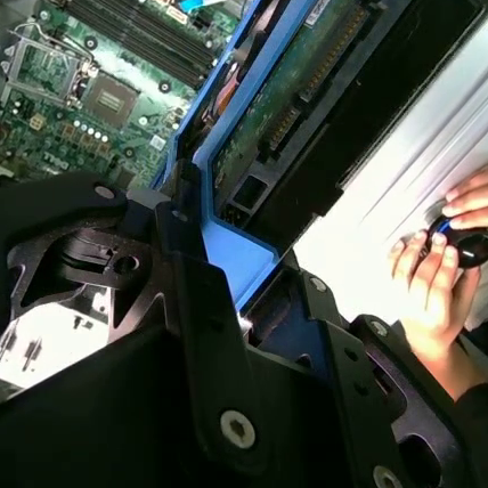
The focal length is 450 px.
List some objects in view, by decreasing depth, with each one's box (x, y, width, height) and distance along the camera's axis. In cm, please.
- black memory slot: [66, 0, 138, 88]; 39.8 cm
- black memory slot: [257, 105, 45, 58]; 12.3 cm
- black memory slot: [300, 5, 76, 98]; 10.9 cm

